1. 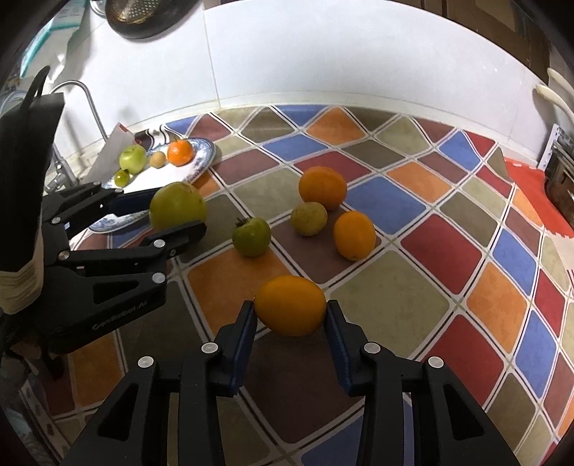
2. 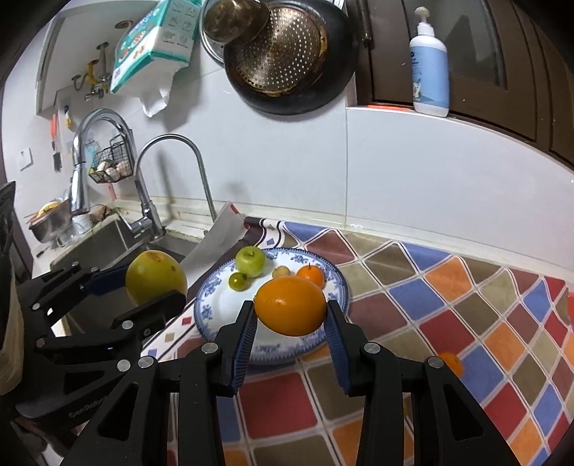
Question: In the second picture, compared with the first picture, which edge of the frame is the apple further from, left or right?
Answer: left

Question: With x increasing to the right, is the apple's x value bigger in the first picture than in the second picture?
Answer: no

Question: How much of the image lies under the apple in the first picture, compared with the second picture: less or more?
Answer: more

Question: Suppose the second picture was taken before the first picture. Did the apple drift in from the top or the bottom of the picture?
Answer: the bottom

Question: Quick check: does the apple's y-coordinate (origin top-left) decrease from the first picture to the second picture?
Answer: no

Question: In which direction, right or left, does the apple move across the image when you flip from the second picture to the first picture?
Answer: left

